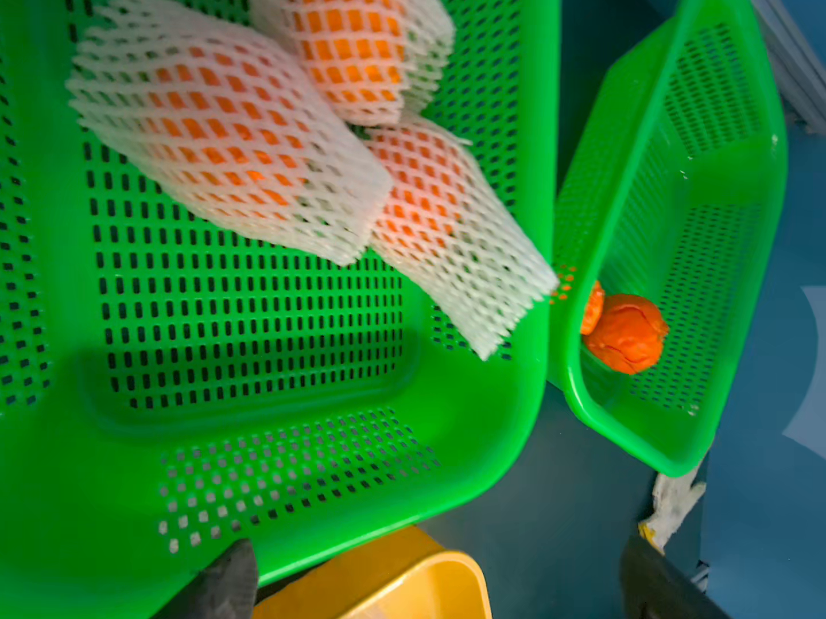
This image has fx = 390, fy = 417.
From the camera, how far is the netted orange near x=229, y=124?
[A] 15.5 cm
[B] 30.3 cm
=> A
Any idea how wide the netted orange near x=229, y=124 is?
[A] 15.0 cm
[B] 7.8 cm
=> B
